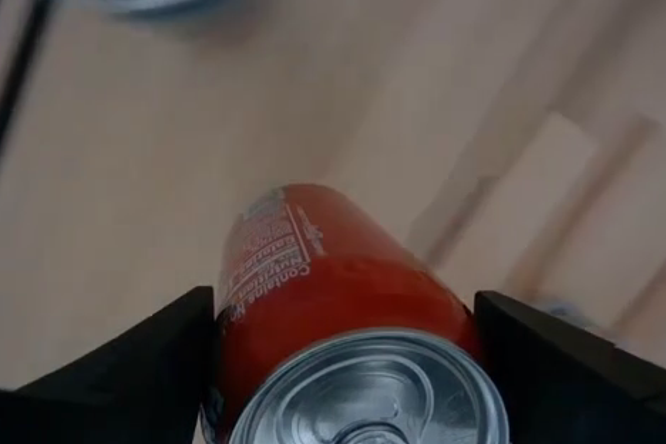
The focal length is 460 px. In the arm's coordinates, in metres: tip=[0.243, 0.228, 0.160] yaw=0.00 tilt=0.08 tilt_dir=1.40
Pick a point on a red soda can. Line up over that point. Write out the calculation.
Red soda can: at (355, 389)
Spot straight below the gripper: (357, 315)
Gap right in the image ~ -0.003 m
Gap up in the image ~ 0.001 m
Image right, in the arm's axes = (cos(yaw), sin(yaw)) = (cos(0.00), sin(0.00)) = (1.000, 0.000)
Image up, in the arm's axes = (-sin(yaw), cos(yaw)) = (0.000, 1.000)
Move = gap right * image right + gap up * image up = -0.003 * (1.000, 0.000) + 0.001 * (0.000, 1.000) = (-0.003, 0.001) m
New position = tip + move = (0.243, 0.228) + (-0.003, 0.001) = (0.240, 0.229) m
Distance to move = sqrt((-0.003)**2 + 0.001**2) = 0.003 m
Lined up already (within 0.02 m)? 0.003 < 0.02, so yes
